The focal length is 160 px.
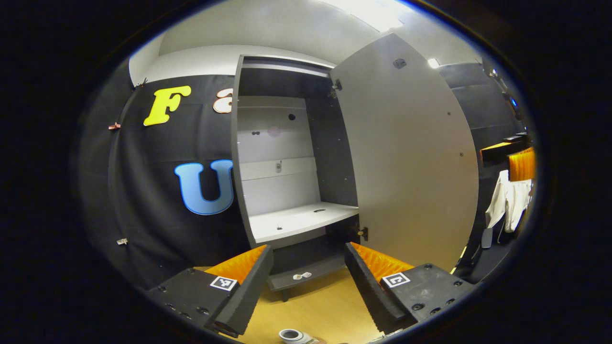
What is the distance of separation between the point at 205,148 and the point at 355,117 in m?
0.705

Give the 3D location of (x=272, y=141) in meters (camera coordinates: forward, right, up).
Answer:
(0.635, -0.141, 0.161)

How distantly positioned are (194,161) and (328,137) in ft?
2.148

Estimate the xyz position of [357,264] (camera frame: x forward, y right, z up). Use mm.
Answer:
(96, 41, -82)

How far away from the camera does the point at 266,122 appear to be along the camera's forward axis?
632 mm

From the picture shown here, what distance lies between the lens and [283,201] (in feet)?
2.062

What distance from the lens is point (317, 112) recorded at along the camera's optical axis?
630mm

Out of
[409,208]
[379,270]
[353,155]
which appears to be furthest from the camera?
[353,155]

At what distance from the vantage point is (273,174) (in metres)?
0.619

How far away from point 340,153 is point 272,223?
1.168ft

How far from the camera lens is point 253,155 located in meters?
0.594

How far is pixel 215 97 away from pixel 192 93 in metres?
0.169

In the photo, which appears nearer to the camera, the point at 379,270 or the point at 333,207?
the point at 379,270

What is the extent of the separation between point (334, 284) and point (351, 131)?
0.648 metres

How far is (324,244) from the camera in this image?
59.4 cm

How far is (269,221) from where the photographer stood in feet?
1.501

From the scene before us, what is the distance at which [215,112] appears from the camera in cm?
70.0

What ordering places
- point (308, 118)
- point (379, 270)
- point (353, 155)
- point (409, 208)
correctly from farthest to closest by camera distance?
point (308, 118)
point (353, 155)
point (409, 208)
point (379, 270)

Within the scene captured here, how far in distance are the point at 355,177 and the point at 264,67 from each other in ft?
1.766

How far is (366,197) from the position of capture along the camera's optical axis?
0.440 meters

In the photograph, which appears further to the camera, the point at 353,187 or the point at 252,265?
the point at 353,187

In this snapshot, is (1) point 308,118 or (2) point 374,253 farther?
(1) point 308,118

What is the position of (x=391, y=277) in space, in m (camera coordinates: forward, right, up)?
(0.061, 0.053, -0.072)
